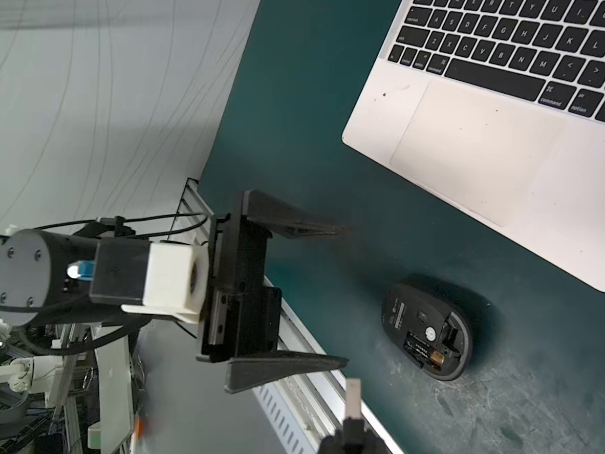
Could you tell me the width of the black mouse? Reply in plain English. The true width of the black mouse is 5.8 cm.
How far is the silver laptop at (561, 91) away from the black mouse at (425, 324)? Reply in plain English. In the real scene, the silver laptop at (561, 91) and the black mouse at (425, 324) are separated by 19.4 cm, point to point.
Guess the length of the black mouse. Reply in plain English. The object referred to as the black mouse is roughly 9.0 cm long.
